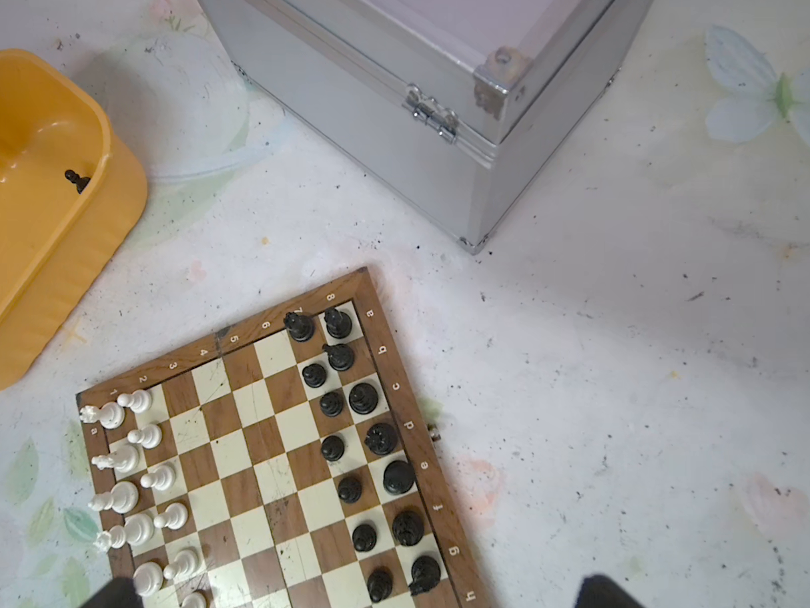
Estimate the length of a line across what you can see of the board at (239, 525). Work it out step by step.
True size ≈ 23.7 cm
Edge pixels: (113, 572), (435, 454)
Size in the image = √((435 - 113)² + (572 - 454)²) = 343 px
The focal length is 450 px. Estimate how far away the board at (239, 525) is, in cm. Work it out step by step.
Distance = focal length · true size / size in the image = 450 · 23.7 / 343 = 31.1 cm
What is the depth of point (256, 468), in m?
0.308
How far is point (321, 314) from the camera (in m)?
0.319
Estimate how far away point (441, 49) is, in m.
0.174
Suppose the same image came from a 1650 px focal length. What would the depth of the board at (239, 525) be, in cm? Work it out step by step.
Distance = focal length · true size / size in the image = 1650 · 23.7 / 343 = 114.0 cm
